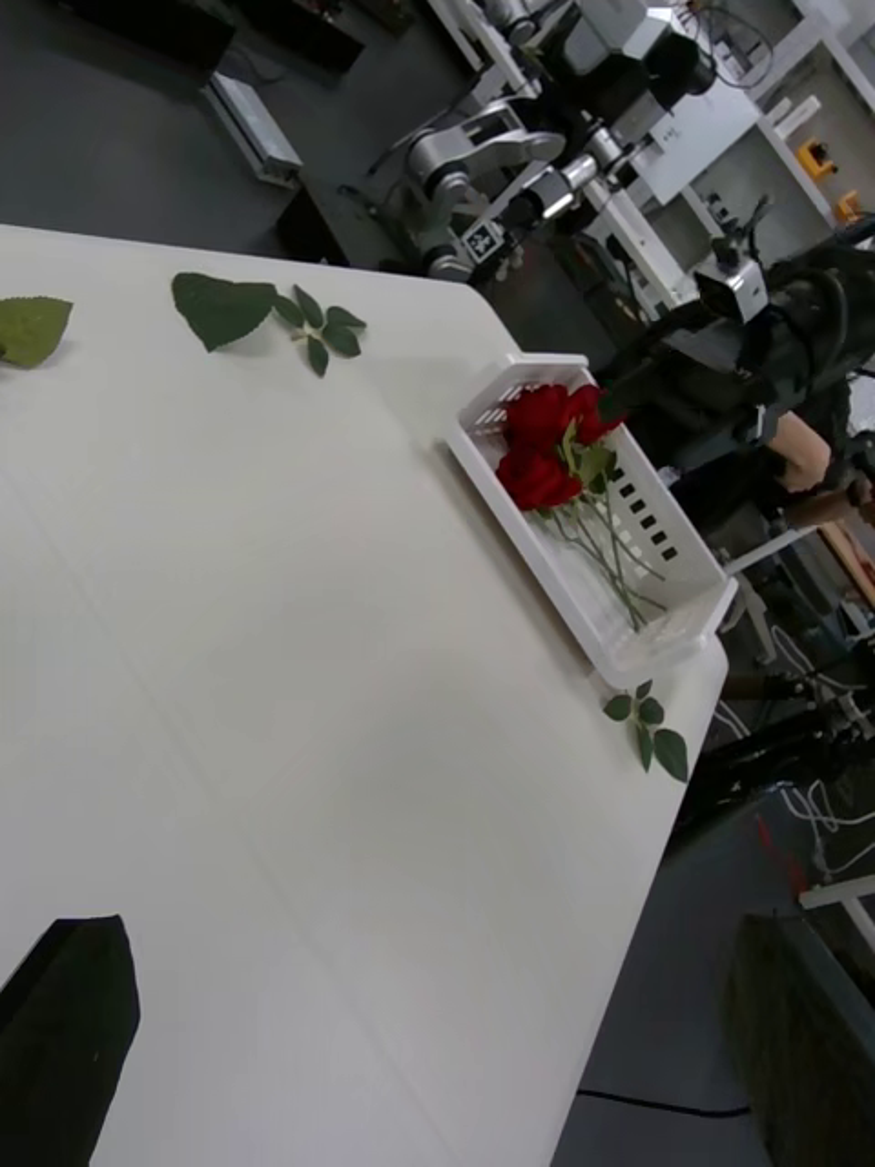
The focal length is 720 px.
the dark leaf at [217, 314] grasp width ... 2.7 inches
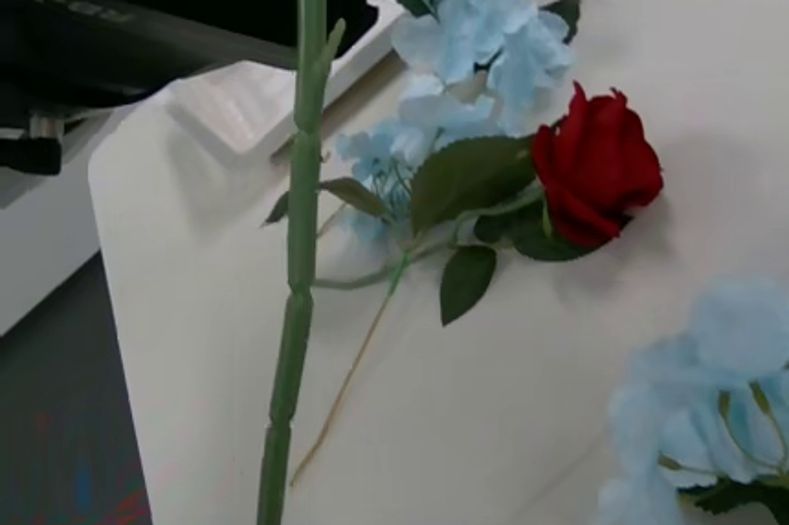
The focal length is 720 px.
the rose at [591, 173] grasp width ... 2.6 inches
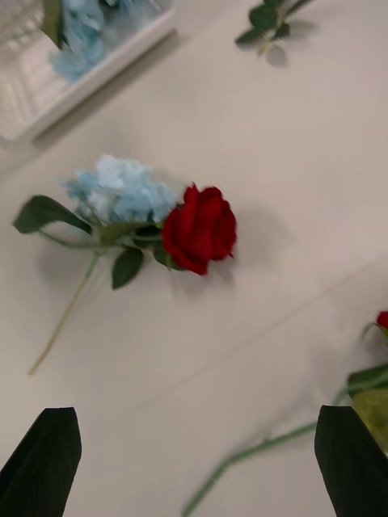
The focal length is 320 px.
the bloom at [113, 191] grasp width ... 2.6 inches
